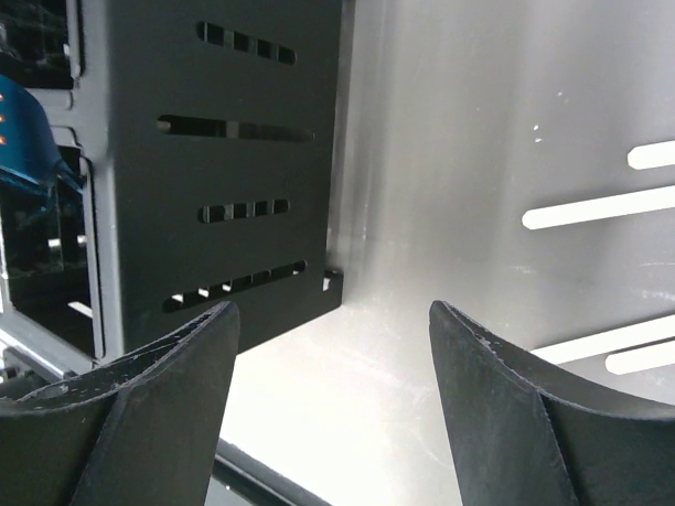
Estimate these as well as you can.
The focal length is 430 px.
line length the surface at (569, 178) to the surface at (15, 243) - 0.240m
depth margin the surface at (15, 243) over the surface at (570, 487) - 0.131m
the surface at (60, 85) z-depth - 0.191m
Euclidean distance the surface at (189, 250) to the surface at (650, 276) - 0.174m
